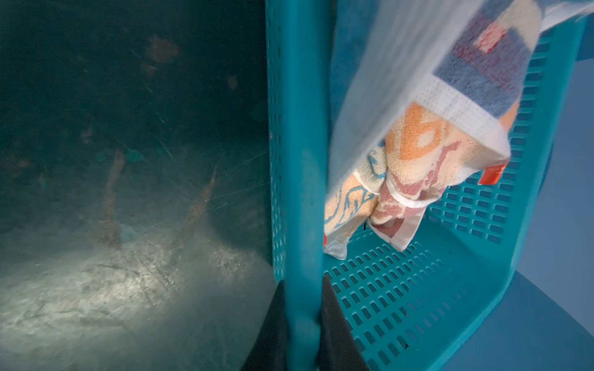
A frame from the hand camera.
> Where along the depth axis is the teal basket at <300, 144>, counting from the camera?
0.066 m.
> Let me know the depth of the towels at <415, 151>.
0.128 m.
> What depth does the camera see the point at <363, 317> at?
0.171 m.
> At what distance from the camera does the point at <84, 303> appear?
0.126 m.
> what is distance of the point at <496, 57> to the camera
0.098 m.
> Tell me the distance from the viewpoint to the point at <379, 309>.
0.177 m.
> Calculate the distance from the teal basket at <300, 144> to the towels at <415, 151>.
0.094 m.
